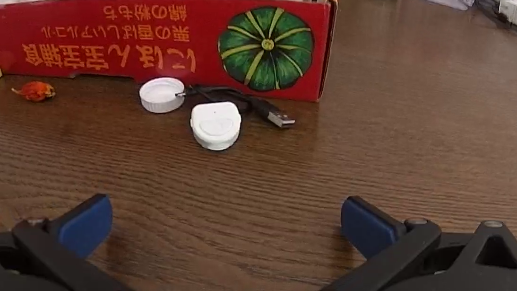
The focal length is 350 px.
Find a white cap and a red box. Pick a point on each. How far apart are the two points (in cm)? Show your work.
White cap: at (161, 95), depth: about 22.8 cm
Red box: at (142, 48), depth: about 23.3 cm
Offset in the image plane: about 3.6 cm
Depth offset = 23.3 - 22.8 = 0.5 cm
Distance = sqrt(offset in the image plane^2 + depth offset^2) = sqrt(3.6^2 + 0.5^2) = 3.6 cm
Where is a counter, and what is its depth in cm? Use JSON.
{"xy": [392, 152], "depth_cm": 19.3}
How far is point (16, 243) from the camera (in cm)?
7.5
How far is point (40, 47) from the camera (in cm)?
25.2
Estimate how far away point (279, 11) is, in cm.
19.6
